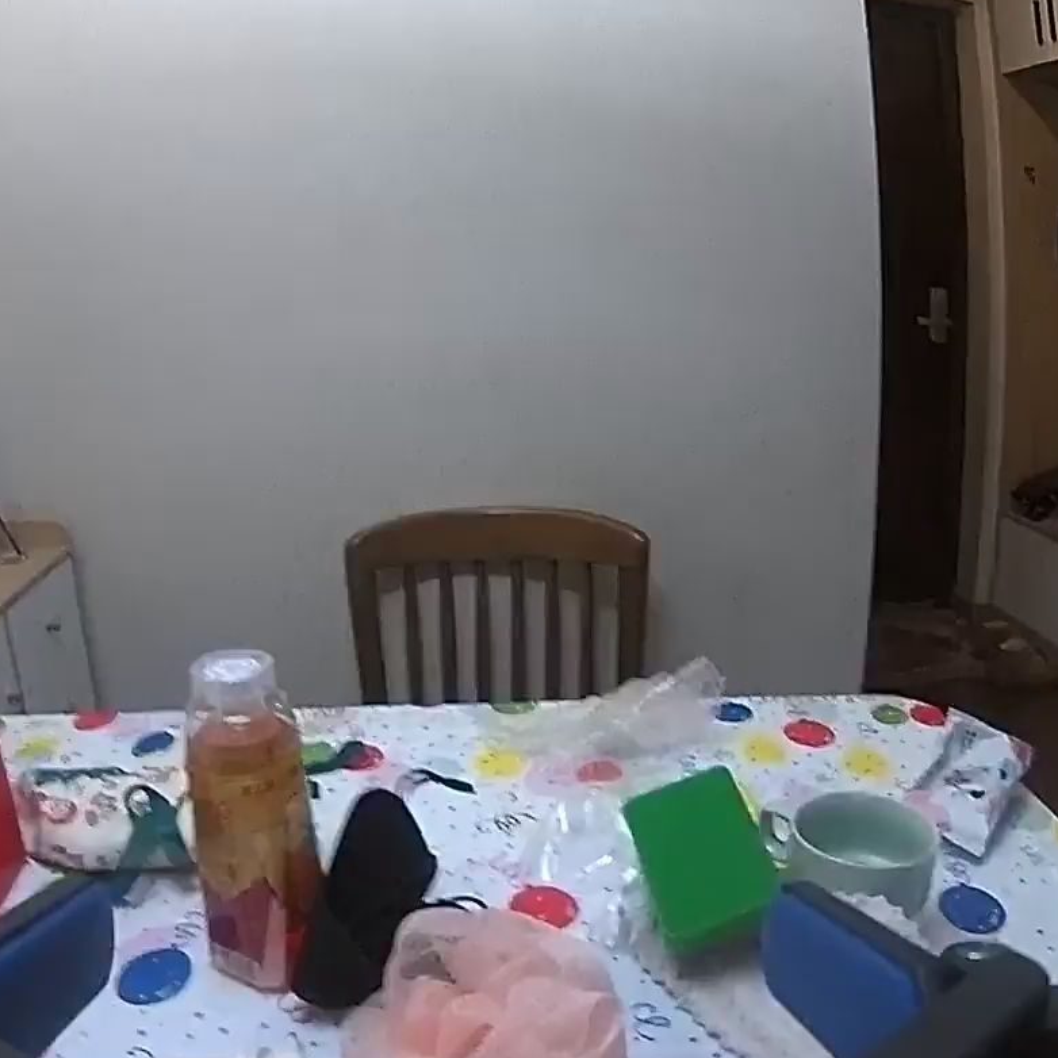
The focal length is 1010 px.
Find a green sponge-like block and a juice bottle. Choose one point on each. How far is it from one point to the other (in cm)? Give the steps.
Green sponge-like block: at (704, 853), depth ≈ 52.1 cm
Juice bottle: at (250, 819), depth ≈ 49.0 cm
Offset across the image ≈ 23.6 cm
Depth offset = 52.1 - 49.0 = 3.1 cm
Distance = √(offset across the image² + depth offset²) = √(23.6² + 3.1²) = 23.8 cm
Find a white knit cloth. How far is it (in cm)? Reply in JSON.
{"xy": [738, 1009], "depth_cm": 48.1}
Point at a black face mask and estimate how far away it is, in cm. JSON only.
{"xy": [364, 907], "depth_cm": 52.4}
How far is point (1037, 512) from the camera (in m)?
2.762
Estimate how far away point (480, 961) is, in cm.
42.0
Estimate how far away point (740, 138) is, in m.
1.292
